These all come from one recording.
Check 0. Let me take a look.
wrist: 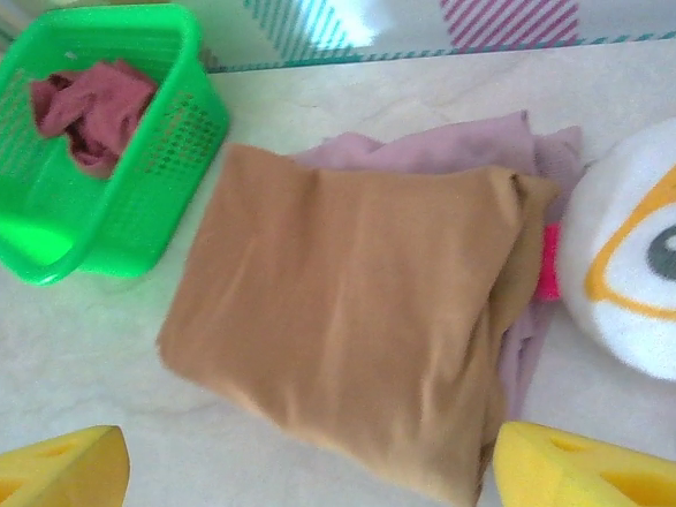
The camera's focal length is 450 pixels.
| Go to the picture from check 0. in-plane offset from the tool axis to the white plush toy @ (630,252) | 13 centimeters right / 0 centimeters up. |
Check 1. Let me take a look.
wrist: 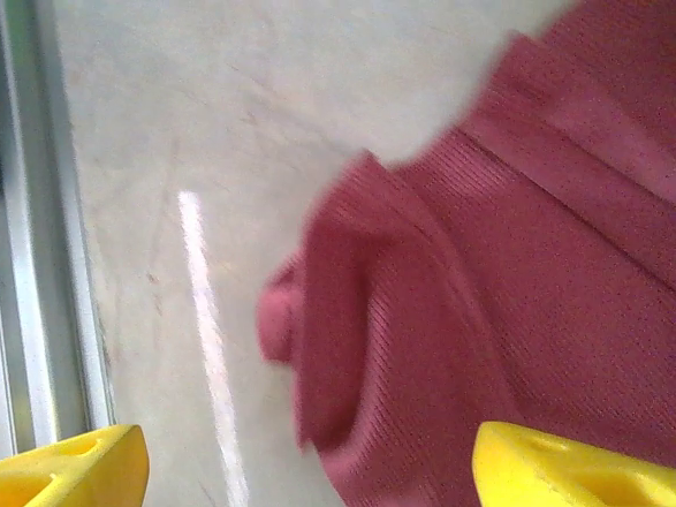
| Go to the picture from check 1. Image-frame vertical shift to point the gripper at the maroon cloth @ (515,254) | Up. |
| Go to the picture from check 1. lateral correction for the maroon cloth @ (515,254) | Right. |
